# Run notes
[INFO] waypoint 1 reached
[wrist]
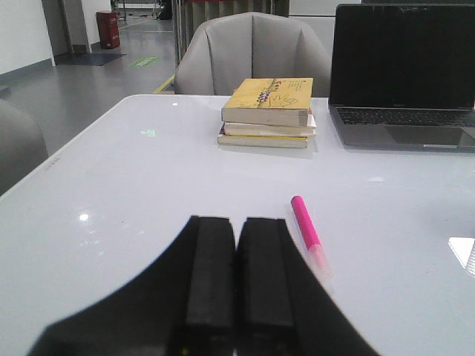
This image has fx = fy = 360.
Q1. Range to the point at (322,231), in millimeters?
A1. 411

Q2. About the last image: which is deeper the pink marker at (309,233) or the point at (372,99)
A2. point at (372,99)

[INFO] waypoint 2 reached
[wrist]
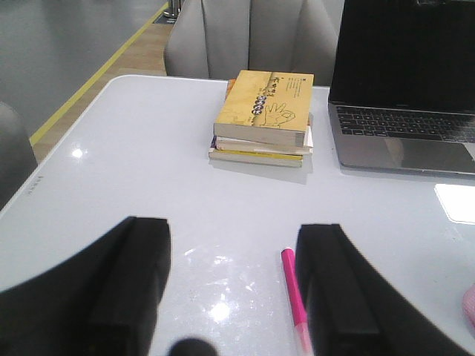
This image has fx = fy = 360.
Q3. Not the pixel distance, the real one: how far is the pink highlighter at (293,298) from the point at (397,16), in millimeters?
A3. 543

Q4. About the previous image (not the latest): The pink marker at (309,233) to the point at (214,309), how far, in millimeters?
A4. 322

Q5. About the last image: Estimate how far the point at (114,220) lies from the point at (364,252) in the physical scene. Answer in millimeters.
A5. 327

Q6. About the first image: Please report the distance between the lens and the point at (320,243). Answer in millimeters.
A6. 394

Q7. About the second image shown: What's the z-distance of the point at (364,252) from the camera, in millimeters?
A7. 459

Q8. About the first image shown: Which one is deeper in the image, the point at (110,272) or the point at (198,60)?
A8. point at (198,60)

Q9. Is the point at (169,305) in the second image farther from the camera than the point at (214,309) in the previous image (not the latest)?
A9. Yes.

